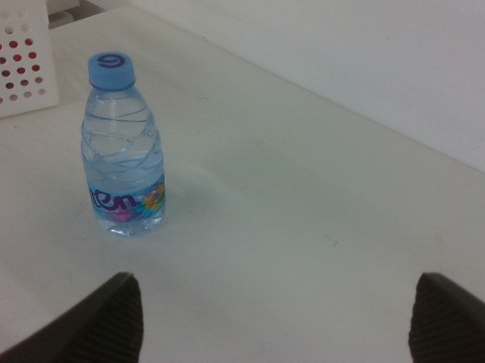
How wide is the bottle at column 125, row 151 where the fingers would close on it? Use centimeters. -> Just about 6.2 centimeters.
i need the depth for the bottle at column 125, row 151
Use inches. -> Estimated at 14.1 inches.
